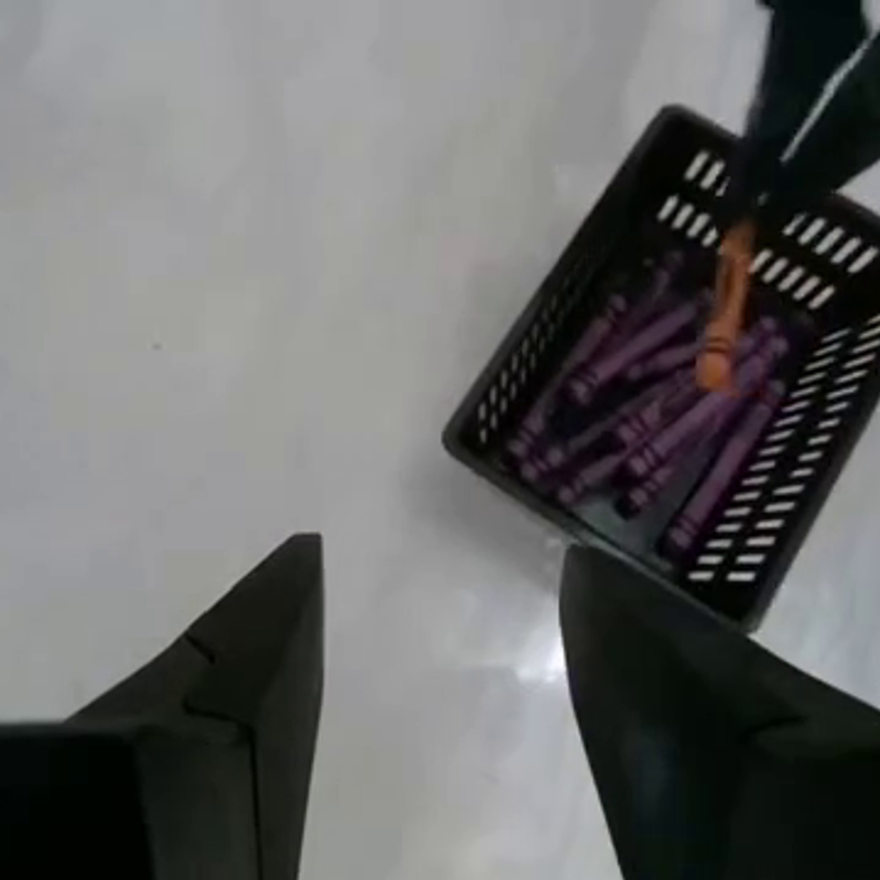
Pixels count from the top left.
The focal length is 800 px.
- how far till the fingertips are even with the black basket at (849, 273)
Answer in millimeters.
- 202 millimeters.
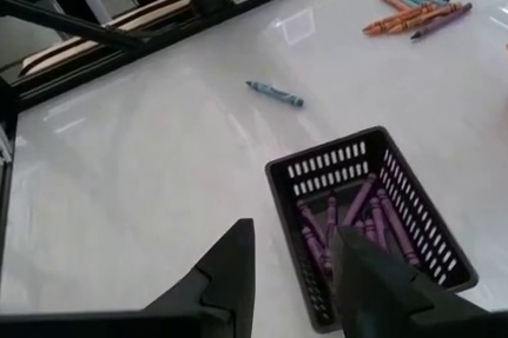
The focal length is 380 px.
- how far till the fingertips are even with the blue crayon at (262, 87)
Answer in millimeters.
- 407 millimeters.
